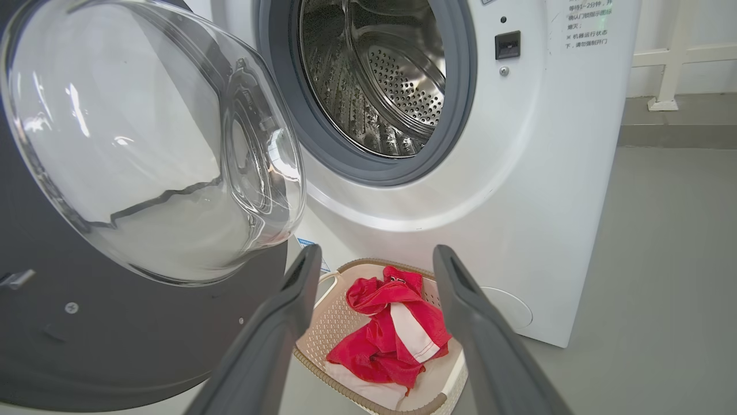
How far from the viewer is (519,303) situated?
16.85 inches

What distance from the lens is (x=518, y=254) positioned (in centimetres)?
37.6

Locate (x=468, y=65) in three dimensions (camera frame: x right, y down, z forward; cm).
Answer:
(10.4, -14.5, 28.9)

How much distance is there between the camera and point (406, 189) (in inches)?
17.42

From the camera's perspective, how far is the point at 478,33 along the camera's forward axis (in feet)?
0.883

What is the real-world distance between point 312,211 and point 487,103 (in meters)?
0.399

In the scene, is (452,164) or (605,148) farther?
(452,164)

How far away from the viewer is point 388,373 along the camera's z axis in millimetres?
438

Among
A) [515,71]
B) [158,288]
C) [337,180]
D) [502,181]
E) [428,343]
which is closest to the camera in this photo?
[158,288]

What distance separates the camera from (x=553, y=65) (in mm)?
238

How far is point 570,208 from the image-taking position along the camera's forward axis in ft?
0.995

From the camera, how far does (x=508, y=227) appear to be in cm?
36.0

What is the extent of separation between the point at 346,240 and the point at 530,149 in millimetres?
393

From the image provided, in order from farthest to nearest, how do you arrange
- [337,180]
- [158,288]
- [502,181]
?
[337,180] → [502,181] → [158,288]

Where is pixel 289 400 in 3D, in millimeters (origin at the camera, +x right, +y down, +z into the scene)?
(-146, 361, 516)

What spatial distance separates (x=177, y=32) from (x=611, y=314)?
2.363 feet

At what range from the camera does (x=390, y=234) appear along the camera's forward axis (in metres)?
0.498

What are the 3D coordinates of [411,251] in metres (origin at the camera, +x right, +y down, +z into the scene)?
(0.076, 0.079, 0.495)

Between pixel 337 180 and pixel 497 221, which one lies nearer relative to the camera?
pixel 497 221

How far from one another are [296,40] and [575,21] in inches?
15.18

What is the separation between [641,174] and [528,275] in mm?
625

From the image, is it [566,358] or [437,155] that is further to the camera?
[566,358]

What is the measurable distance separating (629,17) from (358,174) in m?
0.362
